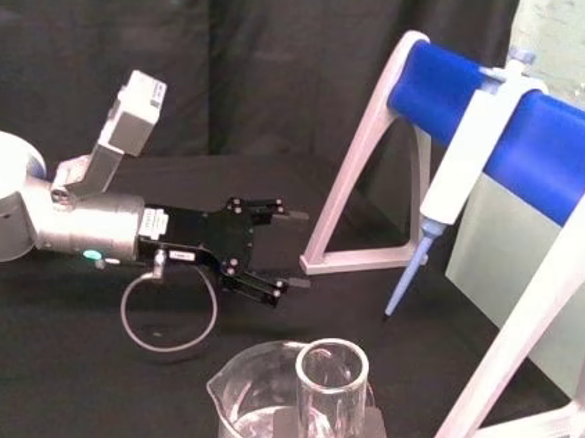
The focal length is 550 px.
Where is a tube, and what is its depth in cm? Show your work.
Position in the image: (334, 416)
Edge pixels: (300, 437), (361, 437)
Apparent span = 361 - 300 = 61 px
Physical span ~ 1.6 cm
Distance = focal length * physical span / apparent span = 550 * 1.6 / 61 = 14.4 cm
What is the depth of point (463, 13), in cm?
84.9
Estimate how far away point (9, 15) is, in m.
0.702
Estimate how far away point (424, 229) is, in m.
0.440
